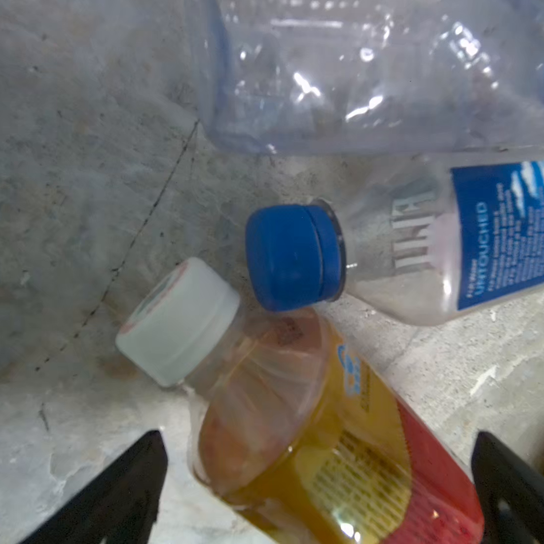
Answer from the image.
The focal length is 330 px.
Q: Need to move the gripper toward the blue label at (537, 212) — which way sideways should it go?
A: right
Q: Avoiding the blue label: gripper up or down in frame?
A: down
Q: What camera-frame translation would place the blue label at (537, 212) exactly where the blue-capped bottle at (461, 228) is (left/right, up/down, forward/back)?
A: 3.0 cm left / 0.6 cm down / 1.3 cm back
